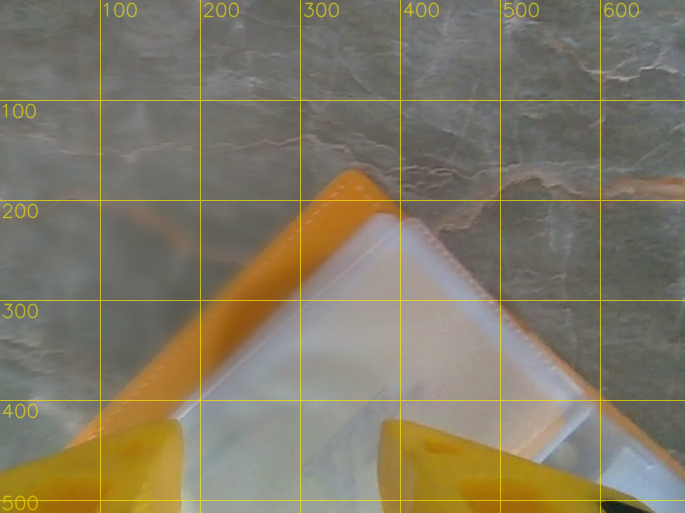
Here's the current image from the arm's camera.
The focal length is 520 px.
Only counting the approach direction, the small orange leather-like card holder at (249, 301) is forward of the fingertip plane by 43 millimeters.
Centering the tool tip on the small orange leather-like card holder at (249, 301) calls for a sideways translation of 8 millimeters to the left.
